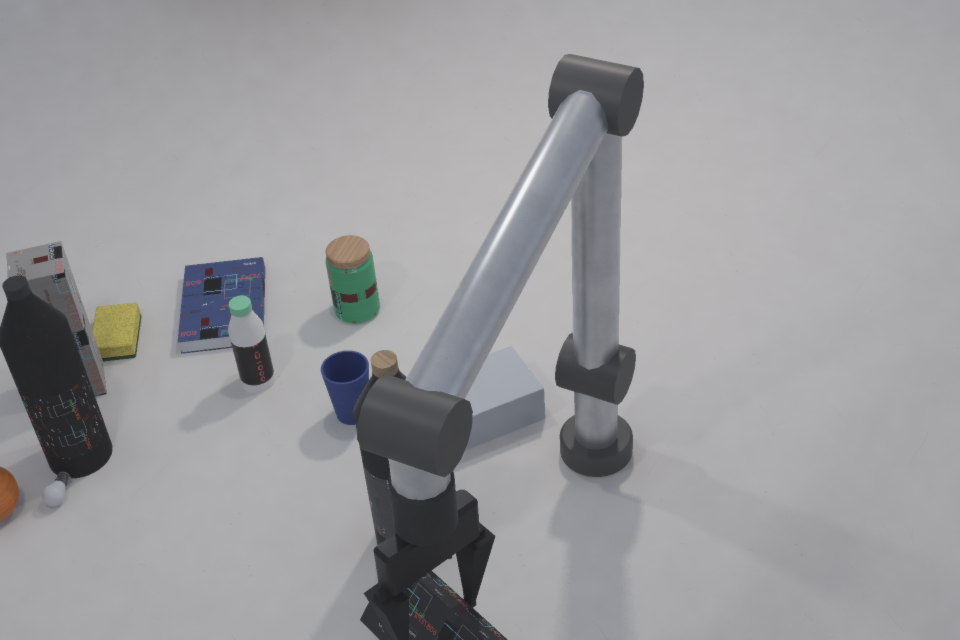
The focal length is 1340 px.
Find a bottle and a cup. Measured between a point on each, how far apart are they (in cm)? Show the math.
Bottle: at (52, 382), depth ≈ 170.7 cm
Cup: at (345, 381), depth ≈ 187.3 cm
Offset across the image ≈ 35.6 cm
Depth offset = 187.3 − 170.7 = 16.6 cm
Total distance = √(offset across the image² + depth offset²) = √(35.6² + 16.6²) = 39.3 cm
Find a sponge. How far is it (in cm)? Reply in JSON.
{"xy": [117, 330], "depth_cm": 200.1}
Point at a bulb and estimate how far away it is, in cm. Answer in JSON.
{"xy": [56, 490], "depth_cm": 177.3}
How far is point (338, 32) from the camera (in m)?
2.677
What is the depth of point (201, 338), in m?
1.983
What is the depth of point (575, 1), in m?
2.710
